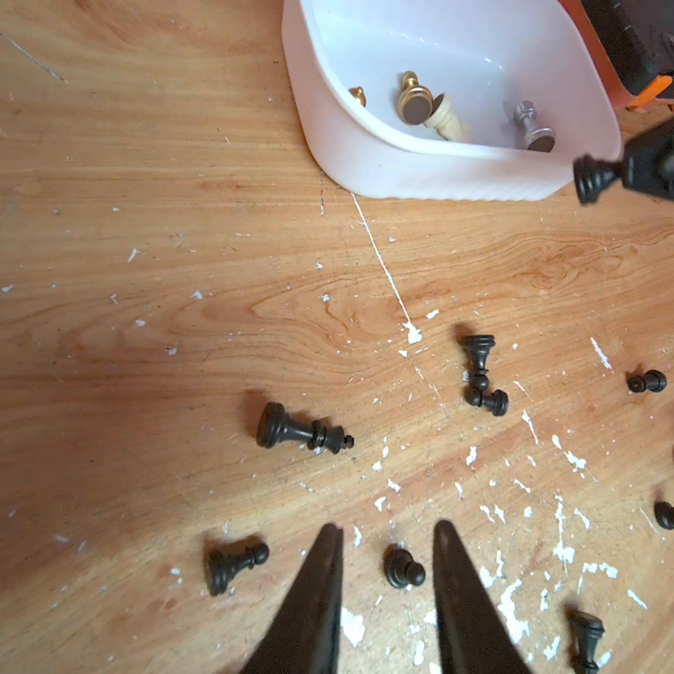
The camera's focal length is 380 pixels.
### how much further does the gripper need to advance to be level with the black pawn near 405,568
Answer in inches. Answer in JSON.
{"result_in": 1.9}

